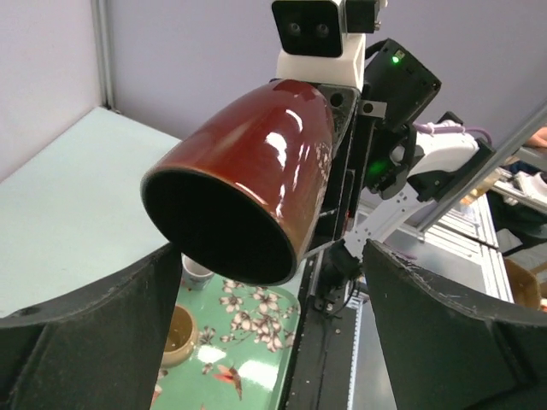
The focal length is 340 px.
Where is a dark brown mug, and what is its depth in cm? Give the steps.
Pixel: (219, 215)
Edge pixels: (186, 254), (333, 123)
Apparent size = √((333 - 186)² + (254 - 123)²) = 197 px
Actual size ≈ 9.6 cm
Distance from the camera = focal length × actual size / apparent size = 340 × 9.6 / 197 = 16.6 cm
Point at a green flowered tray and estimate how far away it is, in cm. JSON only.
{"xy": [236, 366], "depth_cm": 62.8}
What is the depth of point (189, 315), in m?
0.57
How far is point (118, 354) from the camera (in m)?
0.09
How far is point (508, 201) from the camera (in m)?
1.48
